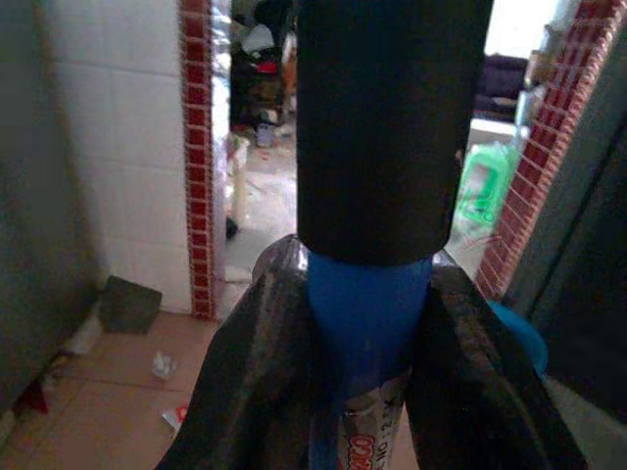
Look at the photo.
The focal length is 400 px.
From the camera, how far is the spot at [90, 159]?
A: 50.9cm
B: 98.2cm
B: 98.2cm

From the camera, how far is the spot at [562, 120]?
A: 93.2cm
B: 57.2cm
A: 93.2cm

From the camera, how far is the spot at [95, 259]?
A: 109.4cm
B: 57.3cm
A: 109.4cm

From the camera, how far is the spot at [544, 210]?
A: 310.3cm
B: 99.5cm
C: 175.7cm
B: 99.5cm

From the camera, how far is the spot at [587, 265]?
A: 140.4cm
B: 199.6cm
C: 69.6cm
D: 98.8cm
D: 98.8cm

